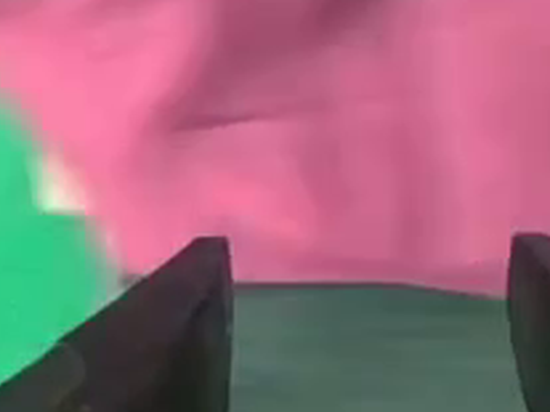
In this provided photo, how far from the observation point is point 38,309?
1.087 ft

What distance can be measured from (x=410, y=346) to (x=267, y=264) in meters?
0.033

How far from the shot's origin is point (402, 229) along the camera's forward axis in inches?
6.19

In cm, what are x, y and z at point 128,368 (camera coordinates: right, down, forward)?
(-1.2, 1.3, 7.2)

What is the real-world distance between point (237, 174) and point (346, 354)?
1.71 inches

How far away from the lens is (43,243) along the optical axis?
0.327 m

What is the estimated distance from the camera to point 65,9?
0.162 metres

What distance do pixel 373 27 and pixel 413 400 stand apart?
7.7cm

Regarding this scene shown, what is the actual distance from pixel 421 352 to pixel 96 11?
3.57 inches

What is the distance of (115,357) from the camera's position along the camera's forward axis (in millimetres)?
74

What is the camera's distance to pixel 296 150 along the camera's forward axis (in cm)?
16.1

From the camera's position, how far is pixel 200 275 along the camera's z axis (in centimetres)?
9.3

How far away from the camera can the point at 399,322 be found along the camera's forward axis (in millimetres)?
171

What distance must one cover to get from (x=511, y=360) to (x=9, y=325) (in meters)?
0.225

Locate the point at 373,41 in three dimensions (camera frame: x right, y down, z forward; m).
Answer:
(0.017, -0.028, 0.147)

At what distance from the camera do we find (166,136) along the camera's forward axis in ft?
0.544

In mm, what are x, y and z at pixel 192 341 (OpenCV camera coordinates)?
(-7, 12, 80)
